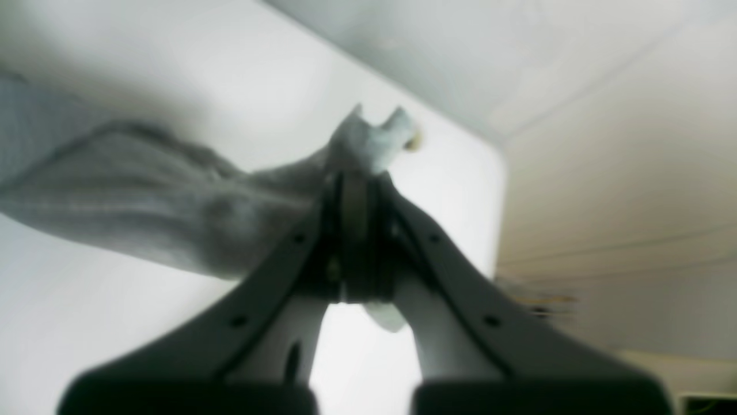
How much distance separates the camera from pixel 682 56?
0.391 m

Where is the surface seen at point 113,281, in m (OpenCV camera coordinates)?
(-0.269, 0.077, 0.329)

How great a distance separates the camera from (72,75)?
36.0 cm

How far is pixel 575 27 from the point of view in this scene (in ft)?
1.323

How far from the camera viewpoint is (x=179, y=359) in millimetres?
48

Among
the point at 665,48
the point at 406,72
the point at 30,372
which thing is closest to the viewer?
the point at 30,372

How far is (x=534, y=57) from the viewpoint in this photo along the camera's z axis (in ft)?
1.484

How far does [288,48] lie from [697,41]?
1.794 ft

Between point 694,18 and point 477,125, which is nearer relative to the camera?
point 694,18

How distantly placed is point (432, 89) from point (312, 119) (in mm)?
218

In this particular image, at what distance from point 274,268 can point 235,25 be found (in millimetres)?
530

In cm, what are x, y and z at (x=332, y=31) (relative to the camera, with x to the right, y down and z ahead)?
(-6.0, -28.8, 51.5)

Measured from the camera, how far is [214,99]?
1.400ft

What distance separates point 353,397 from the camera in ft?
1.288

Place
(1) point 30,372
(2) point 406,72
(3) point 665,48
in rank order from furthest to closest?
(2) point 406,72 → (3) point 665,48 → (1) point 30,372

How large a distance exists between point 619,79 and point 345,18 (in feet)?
1.341

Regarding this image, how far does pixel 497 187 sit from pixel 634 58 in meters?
0.283

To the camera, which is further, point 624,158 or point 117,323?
point 624,158

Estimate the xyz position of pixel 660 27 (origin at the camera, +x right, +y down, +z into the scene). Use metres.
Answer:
(0.350, -0.217, 0.372)

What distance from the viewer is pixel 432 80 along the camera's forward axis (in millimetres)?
536

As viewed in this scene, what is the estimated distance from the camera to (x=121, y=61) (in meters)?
0.388

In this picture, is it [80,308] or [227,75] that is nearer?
[80,308]

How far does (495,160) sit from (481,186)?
0.082 metres
